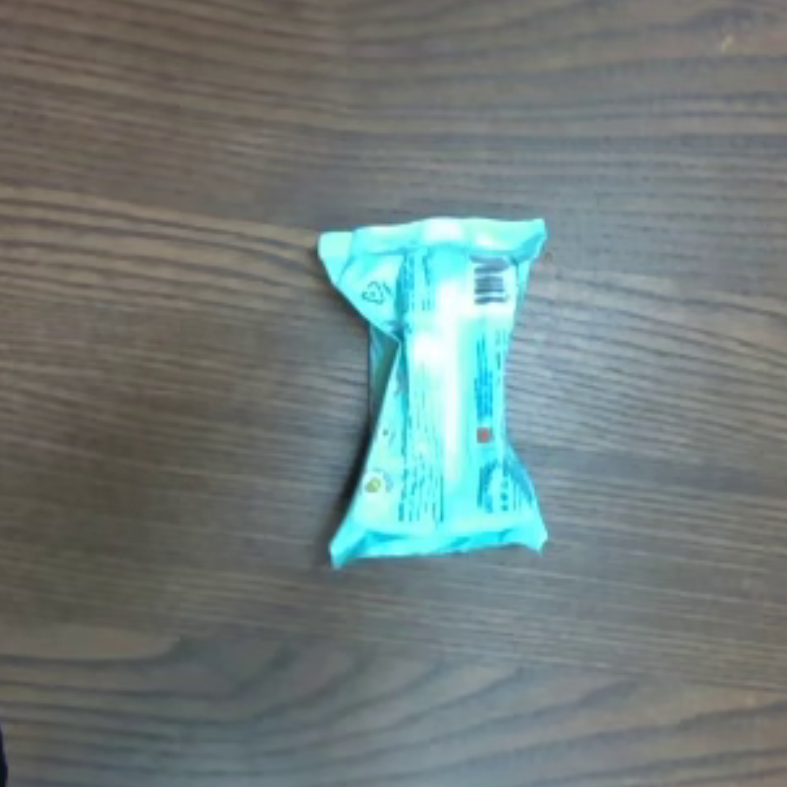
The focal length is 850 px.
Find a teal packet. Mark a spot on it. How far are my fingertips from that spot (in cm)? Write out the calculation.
Where the fingertips would meet: at (425, 744), depth ≈ 9.5 cm
Teal packet: at (433, 274), depth ≈ 30.4 cm
Ahead = object depth - fingertip depth = 30.4 - 9.5 = 20.9 cm
Right of the fingertips ≈ 0.1 cm
Down from the fingertips ≈ -9.5 cm
Total distance = sqrt(ahead^2 + right^2 + down^2) = sqrt(20.9^2 + 0.1^2 + (-9.5)^2) = 23.0 cm
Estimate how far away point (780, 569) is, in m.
0.355
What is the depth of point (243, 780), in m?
0.330
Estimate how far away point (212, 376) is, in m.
0.326
